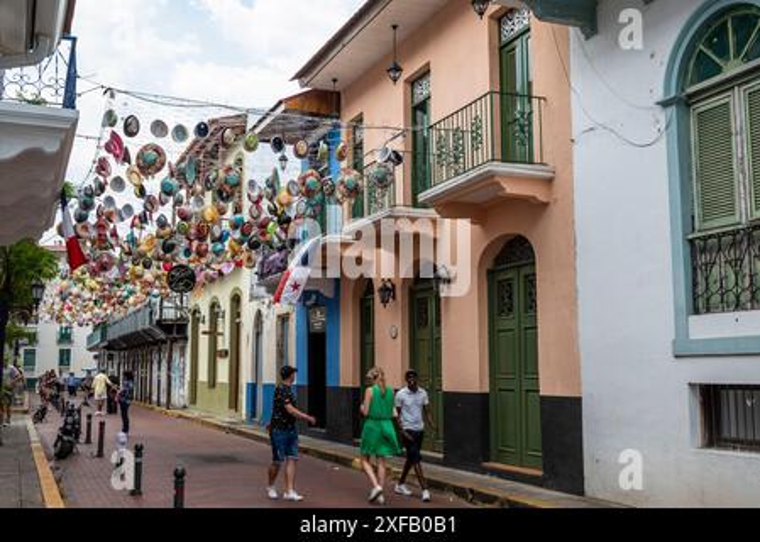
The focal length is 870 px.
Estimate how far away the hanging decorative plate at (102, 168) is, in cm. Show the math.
Edge pixels: (103, 155), (103, 177)
Real span ≈ 32.7 cm
Apparent span = 177 − 155 = 22 px
Depth = focal length × real span ÷ apparent span = 870 × 32.7 ÷ 22 = 1293.1 cm
